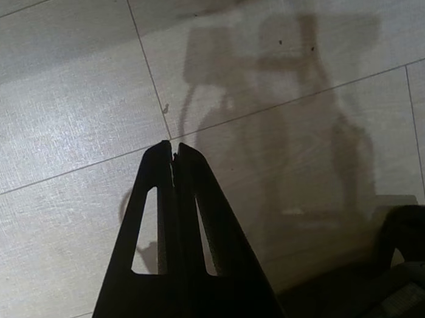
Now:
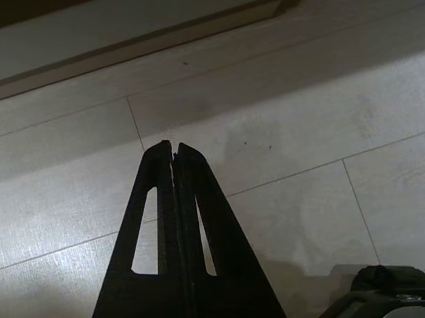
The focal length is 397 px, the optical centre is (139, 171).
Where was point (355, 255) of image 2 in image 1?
[398, 184]
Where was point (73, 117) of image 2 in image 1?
[46, 6]
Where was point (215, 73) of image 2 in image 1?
out of view
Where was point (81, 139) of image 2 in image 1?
[60, 39]
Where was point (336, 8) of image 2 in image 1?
out of view
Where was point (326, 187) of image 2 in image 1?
[377, 102]
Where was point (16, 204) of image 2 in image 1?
out of view
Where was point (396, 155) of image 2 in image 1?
out of view
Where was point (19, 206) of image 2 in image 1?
out of view
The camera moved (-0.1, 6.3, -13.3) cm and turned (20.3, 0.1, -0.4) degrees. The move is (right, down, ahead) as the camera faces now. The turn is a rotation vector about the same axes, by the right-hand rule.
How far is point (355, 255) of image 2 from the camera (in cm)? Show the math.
Same point in image 1: (398, 184)
Lens distortion: small
Without the rotation = (398, 184) rotated by (-20.3, -0.1, 0.4) degrees = (417, 335)
Disparity in y = 335 - 255 = 80 px
Pixels from centre = 335 - 171 = 164 px
Depth = (focal length * move down - pixels from centre * move ahead) / disparity = (397 * 6.3 - 164 * (-13.3)) / 80 = (2501.1 - (-2181.2)) / 80 = 4682.3 / 80 = 58.5 cm
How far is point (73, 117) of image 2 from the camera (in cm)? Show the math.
Same point in image 1: (46, 6)
Lens distortion: small
Without the rotation = (46, 6) rotated by (-20.3, -0.1, 0.4) degrees = (53, 155)
Disparity in y = 155 - 117 = 38 px
Pixels from centre = 155 - 171 = -16 px
Depth = (focal length * move down - pixels from centre * move ahead) / disparity = (397 * 6.3 - (-16) * (-13.3)) / 38 = (2501.1 - 212.8) / 38 = 2288.3 / 38 = 60.2 cm
